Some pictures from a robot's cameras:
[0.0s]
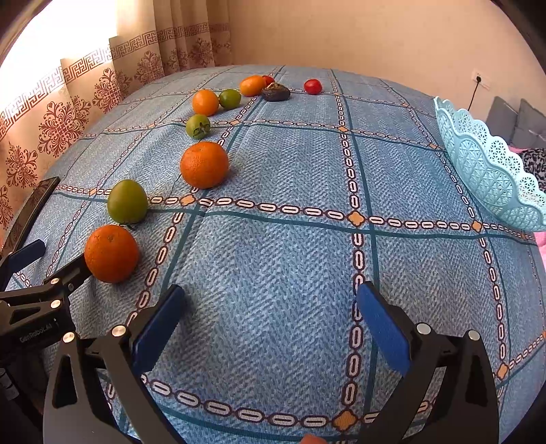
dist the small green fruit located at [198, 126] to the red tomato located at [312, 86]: 19.8 centimeters
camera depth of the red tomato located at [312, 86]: 27.2 centimeters
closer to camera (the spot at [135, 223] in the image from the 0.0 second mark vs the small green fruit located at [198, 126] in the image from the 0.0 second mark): The spot at [135, 223] in the image from the 0.0 second mark
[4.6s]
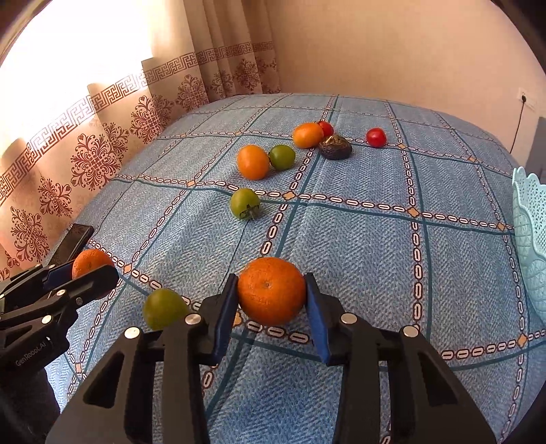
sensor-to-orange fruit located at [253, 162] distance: 21.7 centimeters
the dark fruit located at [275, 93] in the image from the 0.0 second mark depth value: 25.3 centimeters
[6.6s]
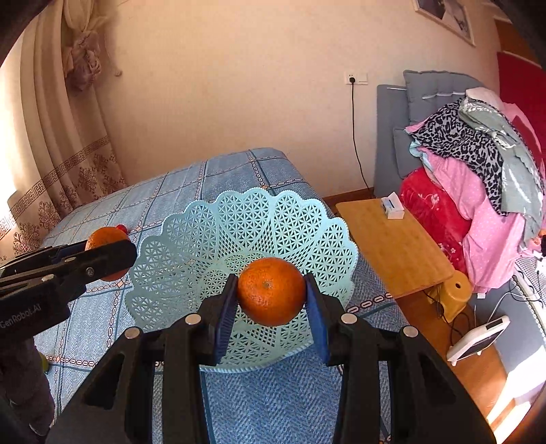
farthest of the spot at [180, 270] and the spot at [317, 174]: The spot at [317, 174]
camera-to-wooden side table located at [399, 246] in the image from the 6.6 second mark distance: 78.1 centimeters
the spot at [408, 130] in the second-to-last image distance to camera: 26.7 centimeters
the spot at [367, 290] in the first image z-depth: 9.6 centimeters
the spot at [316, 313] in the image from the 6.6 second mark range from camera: 8.7 centimeters
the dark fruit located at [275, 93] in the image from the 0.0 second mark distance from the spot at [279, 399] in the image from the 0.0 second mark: 32.3 centimeters
